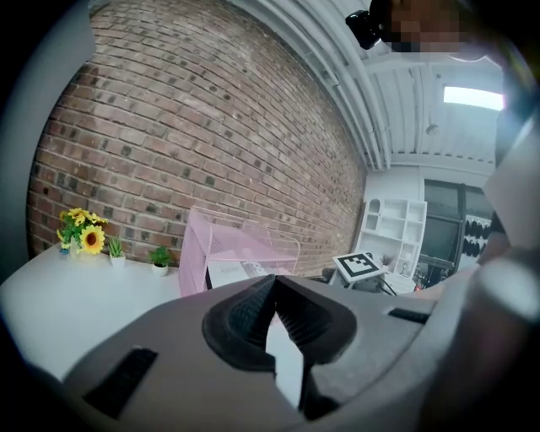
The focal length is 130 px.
<question>Between point x=247, y=322 and point x=337, y=105, which is nearer the lens?</question>
<answer>That would be point x=247, y=322.</answer>
<question>Which of these is closer to the viewer: point x=356, y=201 or point x=164, y=132?</question>
<answer>It looks like point x=164, y=132 is nearer.</answer>
<question>Measured from the camera, is point x=355, y=117 farther than point x=293, y=107?</question>
<answer>Yep.</answer>
<question>What's the spatial distance between point x=355, y=117 and point x=250, y=117? Use mm.</question>
<answer>Around 1456 millimeters, point to point.</answer>
